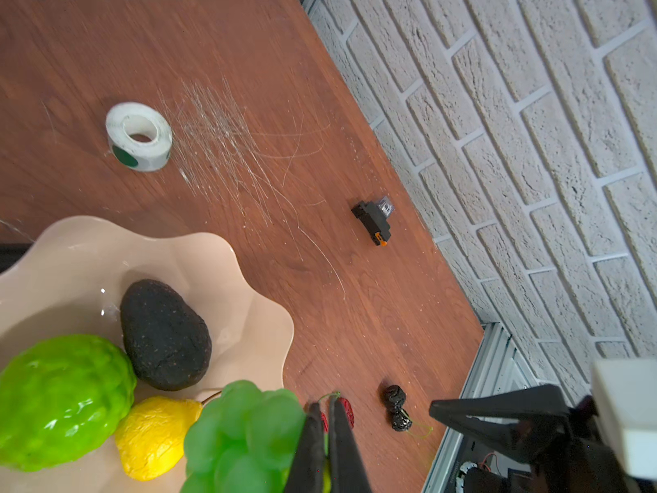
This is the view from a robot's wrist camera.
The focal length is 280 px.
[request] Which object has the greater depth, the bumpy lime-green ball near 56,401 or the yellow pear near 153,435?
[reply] The yellow pear, I'd say.
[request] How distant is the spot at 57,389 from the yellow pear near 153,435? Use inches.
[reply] Roughly 2.8 inches in a straight line.
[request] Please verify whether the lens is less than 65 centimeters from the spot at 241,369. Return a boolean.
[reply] True
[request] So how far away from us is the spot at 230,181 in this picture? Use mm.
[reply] The depth is 342 millimeters.
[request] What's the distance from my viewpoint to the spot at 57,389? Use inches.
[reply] Approximately 6.0 inches.
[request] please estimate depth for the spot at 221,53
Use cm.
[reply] Maybe 38.2 centimeters.
